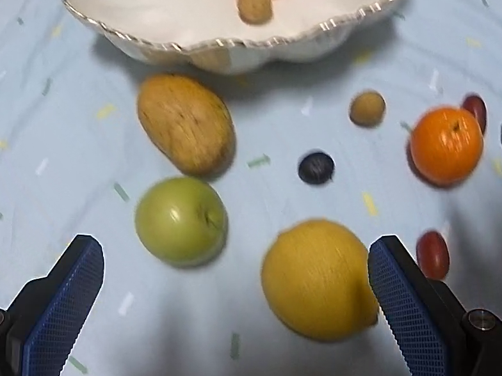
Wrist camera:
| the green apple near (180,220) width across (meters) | 0.049 |
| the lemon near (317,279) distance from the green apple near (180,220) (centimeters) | 7.1 |
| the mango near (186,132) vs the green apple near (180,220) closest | green apple |
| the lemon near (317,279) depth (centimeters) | 15.7 |
